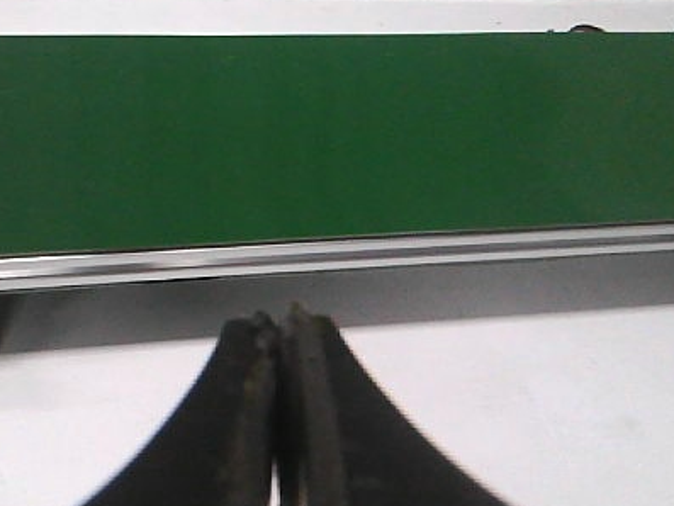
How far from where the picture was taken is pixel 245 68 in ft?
1.436

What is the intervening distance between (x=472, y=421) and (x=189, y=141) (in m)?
0.189

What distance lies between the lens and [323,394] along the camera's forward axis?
94 millimetres

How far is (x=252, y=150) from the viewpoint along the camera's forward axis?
0.400 metres

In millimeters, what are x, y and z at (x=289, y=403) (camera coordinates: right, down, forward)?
(-6, 19, 107)

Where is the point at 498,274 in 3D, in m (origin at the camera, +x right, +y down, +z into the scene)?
(0.088, 0.011, 0.469)

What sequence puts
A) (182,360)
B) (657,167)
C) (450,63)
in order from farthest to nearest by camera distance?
(450,63) → (657,167) → (182,360)

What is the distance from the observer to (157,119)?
0.402 m

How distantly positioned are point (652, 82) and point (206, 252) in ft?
0.931

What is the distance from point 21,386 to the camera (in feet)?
1.237

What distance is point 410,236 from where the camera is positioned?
38.6 centimetres

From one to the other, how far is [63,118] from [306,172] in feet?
0.396

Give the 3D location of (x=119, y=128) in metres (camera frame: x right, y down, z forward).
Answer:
(-0.105, -0.060, 0.394)

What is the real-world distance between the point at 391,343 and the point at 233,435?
345 mm

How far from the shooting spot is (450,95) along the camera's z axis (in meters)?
0.450

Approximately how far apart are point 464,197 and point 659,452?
0.149m

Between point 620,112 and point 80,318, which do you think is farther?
point 620,112

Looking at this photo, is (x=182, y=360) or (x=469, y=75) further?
(x=469, y=75)

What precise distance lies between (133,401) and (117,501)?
32.2 cm

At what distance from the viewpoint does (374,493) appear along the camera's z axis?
0.074 m

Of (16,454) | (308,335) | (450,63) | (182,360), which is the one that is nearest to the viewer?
(308,335)

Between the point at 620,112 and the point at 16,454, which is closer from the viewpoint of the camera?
the point at 16,454

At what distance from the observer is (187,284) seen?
0.429 meters
